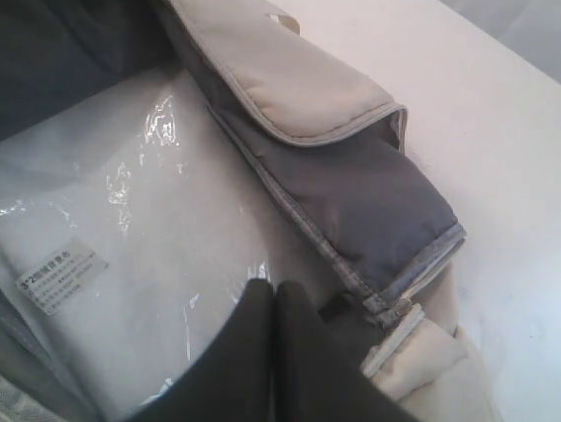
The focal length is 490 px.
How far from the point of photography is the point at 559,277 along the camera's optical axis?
0.502 metres

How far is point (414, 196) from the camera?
1.231 feet

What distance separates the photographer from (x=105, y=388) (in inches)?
11.13

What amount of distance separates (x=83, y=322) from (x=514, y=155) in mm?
480

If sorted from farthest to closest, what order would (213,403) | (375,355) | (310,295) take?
(310,295)
(375,355)
(213,403)

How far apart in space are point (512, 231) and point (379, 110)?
0.217m

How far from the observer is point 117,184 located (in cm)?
33.9

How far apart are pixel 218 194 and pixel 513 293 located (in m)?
0.310

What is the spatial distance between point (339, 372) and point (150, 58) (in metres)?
0.332

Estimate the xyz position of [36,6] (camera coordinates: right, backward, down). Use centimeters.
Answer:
(-14.6, -28.8, -12.2)

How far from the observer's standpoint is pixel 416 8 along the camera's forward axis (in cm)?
61.6

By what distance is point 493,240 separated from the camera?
499 millimetres

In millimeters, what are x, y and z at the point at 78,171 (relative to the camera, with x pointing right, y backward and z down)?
(-138, -333, -27)

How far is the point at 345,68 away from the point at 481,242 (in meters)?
0.226

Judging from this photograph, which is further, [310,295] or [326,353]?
[310,295]

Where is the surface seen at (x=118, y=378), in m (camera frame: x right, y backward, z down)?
(-0.093, -0.287, 0.096)

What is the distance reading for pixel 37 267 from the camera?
29.2cm

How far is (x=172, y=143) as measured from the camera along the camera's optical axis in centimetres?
36.1

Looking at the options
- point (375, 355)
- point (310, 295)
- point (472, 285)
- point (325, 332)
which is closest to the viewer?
point (325, 332)

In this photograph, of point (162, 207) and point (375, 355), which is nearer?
point (375, 355)

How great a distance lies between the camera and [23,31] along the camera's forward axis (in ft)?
0.931

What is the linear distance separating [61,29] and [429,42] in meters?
0.448

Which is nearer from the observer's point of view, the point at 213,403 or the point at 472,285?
the point at 213,403
